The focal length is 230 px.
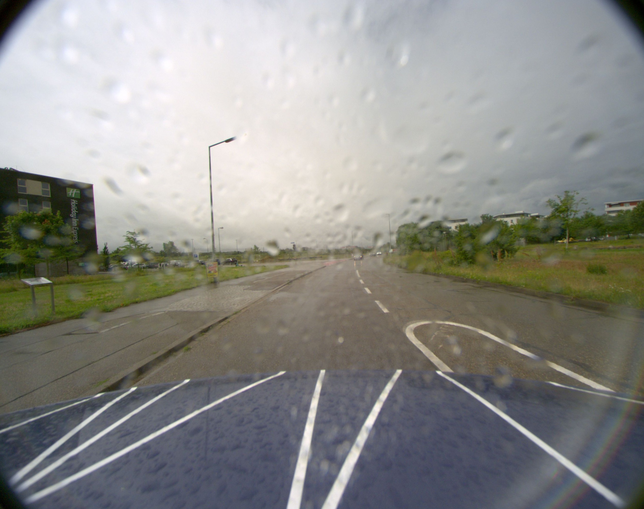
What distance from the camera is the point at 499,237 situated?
16.9 m

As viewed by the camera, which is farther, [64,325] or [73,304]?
[73,304]

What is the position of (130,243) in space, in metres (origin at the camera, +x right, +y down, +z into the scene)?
(-23.66, -1.62, 27.80)

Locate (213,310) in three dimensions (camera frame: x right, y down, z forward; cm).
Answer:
(-344, 168, 706)

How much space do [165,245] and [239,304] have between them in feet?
163

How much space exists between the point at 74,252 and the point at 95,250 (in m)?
7.50

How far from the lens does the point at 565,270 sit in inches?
402

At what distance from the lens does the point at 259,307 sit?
7.58 metres

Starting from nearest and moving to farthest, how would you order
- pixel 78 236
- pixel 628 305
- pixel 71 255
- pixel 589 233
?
pixel 628 305 → pixel 71 255 → pixel 78 236 → pixel 589 233

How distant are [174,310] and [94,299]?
617cm

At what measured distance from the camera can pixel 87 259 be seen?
40.3m

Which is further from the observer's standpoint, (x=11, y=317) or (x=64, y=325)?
(x=11, y=317)

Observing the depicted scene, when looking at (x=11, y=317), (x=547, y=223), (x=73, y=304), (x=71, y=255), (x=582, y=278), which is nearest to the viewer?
(x=11, y=317)

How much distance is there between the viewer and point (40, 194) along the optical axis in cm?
3589

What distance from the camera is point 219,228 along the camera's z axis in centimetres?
4111

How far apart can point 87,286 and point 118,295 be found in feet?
30.6

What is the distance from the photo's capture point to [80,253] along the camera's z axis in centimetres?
3337

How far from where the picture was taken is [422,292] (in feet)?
29.8

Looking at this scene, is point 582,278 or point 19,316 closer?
point 19,316

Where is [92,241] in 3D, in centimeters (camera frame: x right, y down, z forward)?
(-4165, -278, 4089)

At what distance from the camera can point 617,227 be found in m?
66.5

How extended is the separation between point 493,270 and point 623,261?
7.90 meters

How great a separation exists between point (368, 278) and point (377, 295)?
18.4 feet
